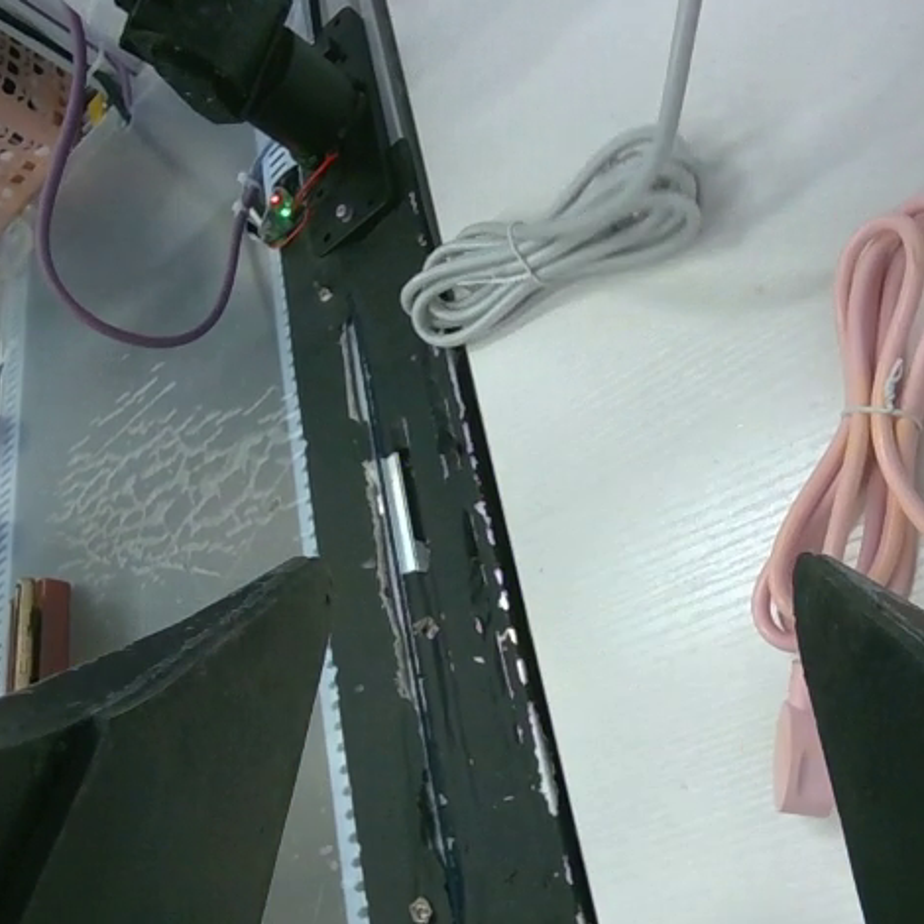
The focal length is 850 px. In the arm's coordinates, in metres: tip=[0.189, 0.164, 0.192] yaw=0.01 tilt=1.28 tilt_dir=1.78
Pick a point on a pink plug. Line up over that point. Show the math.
Pink plug: at (805, 797)
Where the gripper would land: (850, 668)
Gap right in the image: about -0.010 m
Gap up in the image: about -0.042 m
Image right, in the arm's axes = (cos(yaw), sin(yaw)) = (cos(0.01), sin(0.01)) = (1.000, 0.010)
Image up, in the arm's axes = (-sin(yaw), cos(yaw)) = (-0.010, 1.000)
Move = gap right * image right + gap up * image up = -0.010 * (1.000, 0.010) + (-0.042) * (-0.010, 1.000) = (-0.010, -0.042) m
Target = tip + move = (0.189, 0.164) + (-0.010, -0.042) = (0.179, 0.122) m
Distance to move = sqrt((-0.010)^2 + (-0.042)^2) = 0.043 m
Lined up before moving (within 0.02 m)? 0.043 >= 0.02, so no
